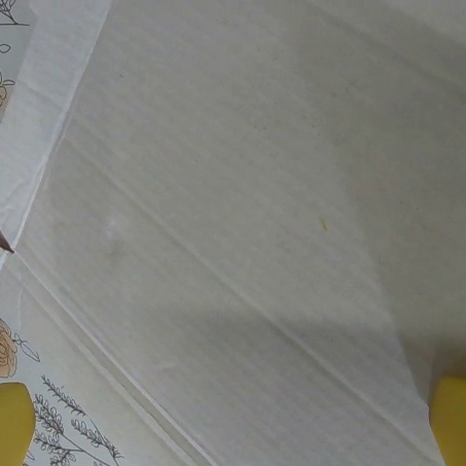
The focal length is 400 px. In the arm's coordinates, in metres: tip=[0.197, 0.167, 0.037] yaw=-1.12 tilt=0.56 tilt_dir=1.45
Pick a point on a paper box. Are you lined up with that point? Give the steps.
Paper box: pixel (256, 206)
Where the gripper would land: (273, 357)
Gap right in the picture ≈ -0.005 m
Gap up in the picture ≈ 0.043 m
Picture right, in the arm's axes = (cos(yaw), sin(yaw)) = (cos(-1.12), sin(-1.12)) = (0.436, -0.900)
Picture up, in the arm's axes = (-sin(yaw), cos(yaw)) = (0.900, 0.436)
Move = gap right * picture right + gap up * picture up = -0.005 * (0.436, -0.900) + 0.043 * (0.900, 0.436) = (0.037, 0.023) m
Goal = tip + move = (0.197, 0.167) + (0.037, 0.023) = (0.234, 0.190) m
Length of the move = sqrt(0.037^2 + 0.023^2) = 0.044 m
Lined up (within 0.02 m)? 0.044 >= 0.02, so no
